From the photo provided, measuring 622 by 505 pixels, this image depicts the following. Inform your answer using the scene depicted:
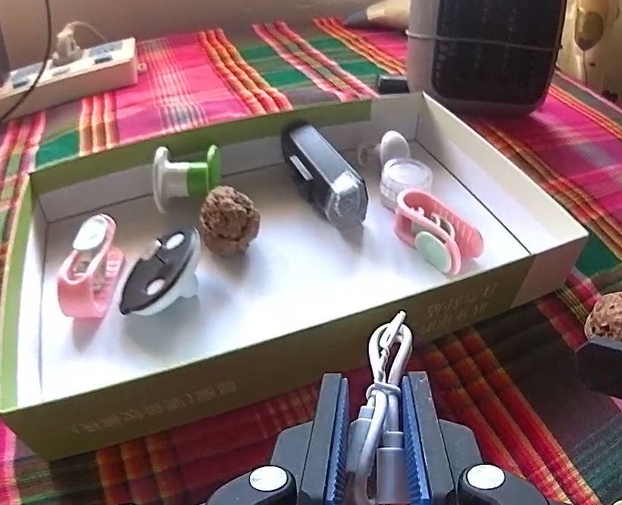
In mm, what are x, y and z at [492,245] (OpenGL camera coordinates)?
(92, 4, -225)

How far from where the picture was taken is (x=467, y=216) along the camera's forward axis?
241 mm

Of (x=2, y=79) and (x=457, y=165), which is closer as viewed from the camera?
(x=457, y=165)

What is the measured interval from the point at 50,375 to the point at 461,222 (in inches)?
7.72

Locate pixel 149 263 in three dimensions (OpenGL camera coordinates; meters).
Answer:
(-0.070, -0.004, -0.194)

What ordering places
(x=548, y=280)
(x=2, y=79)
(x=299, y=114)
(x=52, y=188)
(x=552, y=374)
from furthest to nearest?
(x=2, y=79) → (x=299, y=114) → (x=52, y=188) → (x=548, y=280) → (x=552, y=374)

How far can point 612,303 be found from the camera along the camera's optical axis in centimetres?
13.4

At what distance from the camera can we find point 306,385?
0.167 metres

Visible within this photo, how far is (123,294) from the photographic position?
0.189 metres

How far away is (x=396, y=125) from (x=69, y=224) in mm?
205

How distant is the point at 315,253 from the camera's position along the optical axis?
220mm

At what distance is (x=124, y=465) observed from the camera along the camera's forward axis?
0.144 m

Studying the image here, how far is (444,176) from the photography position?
26.9 centimetres

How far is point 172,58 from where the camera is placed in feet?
1.424

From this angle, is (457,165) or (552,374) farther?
(457,165)

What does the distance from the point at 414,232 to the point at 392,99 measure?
0.323 ft

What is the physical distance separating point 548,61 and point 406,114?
129 millimetres
